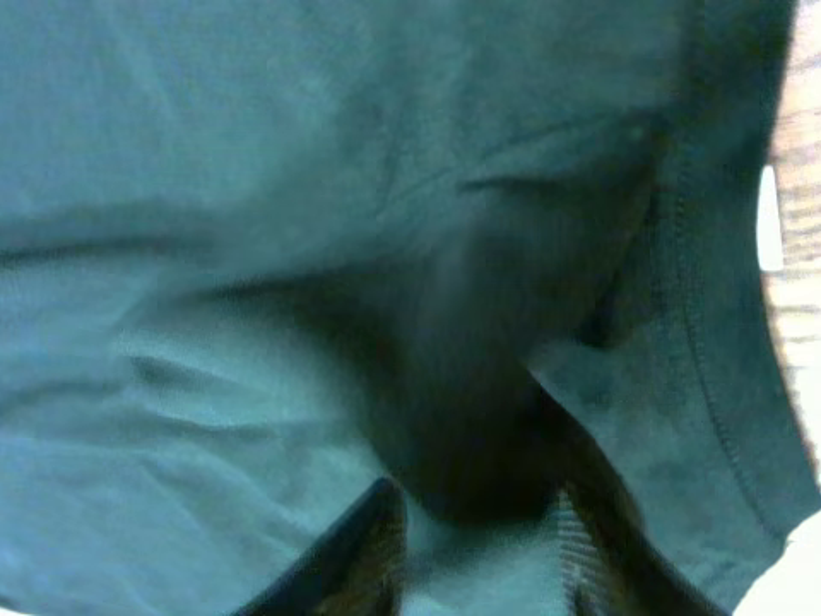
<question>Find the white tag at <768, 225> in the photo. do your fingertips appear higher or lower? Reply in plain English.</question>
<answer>The fingertips are lower in the photo.</answer>
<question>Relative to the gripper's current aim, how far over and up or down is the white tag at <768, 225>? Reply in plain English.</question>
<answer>Move 7.1 cm to the right and 3.3 cm up.</answer>
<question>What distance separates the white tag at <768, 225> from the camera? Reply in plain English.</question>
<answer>That's 13.6 cm.</answer>
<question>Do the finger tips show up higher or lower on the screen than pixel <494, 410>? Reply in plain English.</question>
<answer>The finger tips are lower in the photo.</answer>
